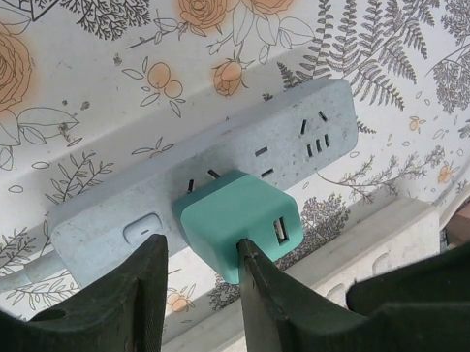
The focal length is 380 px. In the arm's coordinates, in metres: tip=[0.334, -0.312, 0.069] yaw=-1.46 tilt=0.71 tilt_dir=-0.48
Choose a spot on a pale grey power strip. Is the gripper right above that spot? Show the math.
Pale grey power strip: at (289, 137)
Where the gripper would land: (197, 241)
Error right in the image ≈ 0.068 m
Error up in the image ≈ 0.033 m
Image right, in the arm's axes = (cos(yaw), sin(yaw)) = (cos(-1.46), sin(-1.46)) = (0.111, -0.994)
Image up, in the arm's axes = (-sin(yaw), cos(yaw)) = (0.994, 0.111)
Move = error right · image right + error up · image up = 0.068 · (0.111, -0.994) + 0.033 · (0.994, 0.111) = (0.040, -0.064) m
Target = tip + move = (0.334, -0.312) + (0.040, -0.064) = (0.374, -0.376) m
Distance to move = √(0.040² + (-0.064)²) = 0.075 m
Lined up (within 0.02 m)? 0.075 ≥ 0.02, so no
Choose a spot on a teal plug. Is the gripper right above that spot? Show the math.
Teal plug: at (236, 208)
Where the gripper would land: (197, 241)
Error right in the image ≈ 0.018 m
Error up in the image ≈ 0.011 m
Image right, in the arm's axes = (cos(yaw), sin(yaw)) = (cos(-1.46), sin(-1.46)) = (0.111, -0.994)
Image up, in the arm's axes = (-sin(yaw), cos(yaw)) = (0.994, 0.111)
Move = error right · image right + error up · image up = 0.018 · (0.111, -0.994) + 0.011 · (0.994, 0.111) = (0.013, -0.017) m
Target = tip + move = (0.334, -0.312) + (0.013, -0.017) = (0.347, -0.329) m
Distance to move = √(0.013² + (-0.017)²) = 0.021 m
Lined up (within 0.02 m)? 0.021 ≥ 0.02, so no
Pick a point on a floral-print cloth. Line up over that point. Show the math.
Floral-print cloth: at (43, 77)
Where the gripper would land: (197, 241)
Error right in the image ≈ -0.047 m
Error up in the image ≈ 0.065 m
Image right, in the arm's axes = (cos(yaw), sin(yaw)) = (cos(-1.46), sin(-1.46)) = (0.111, -0.994)
Image up, in the arm's axes = (-sin(yaw), cos(yaw)) = (0.994, 0.111)
Move = error right · image right + error up · image up = -0.047 · (0.111, -0.994) + 0.065 · (0.994, 0.111) = (0.059, 0.054) m
Target = tip + move = (0.334, -0.312) + (0.059, 0.054) = (0.393, -0.258) m
Distance to move = √(0.059² + 0.054²) = 0.080 m
Lined up to begin with (within 0.02 m)? 0.080 ≥ 0.02, so no
